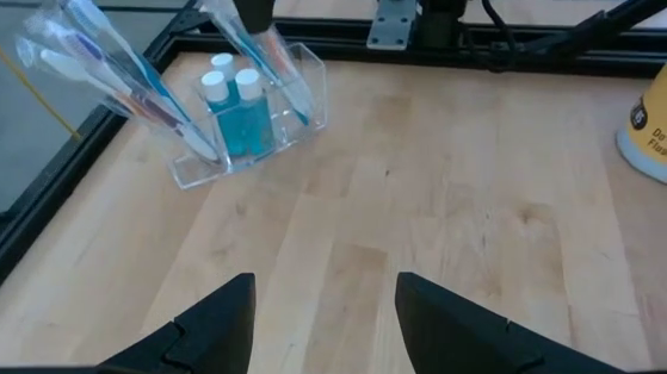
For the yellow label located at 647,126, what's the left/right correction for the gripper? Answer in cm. Approximately 30.8 cm right.
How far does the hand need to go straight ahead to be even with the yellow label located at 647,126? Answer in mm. Approx. 252 mm.
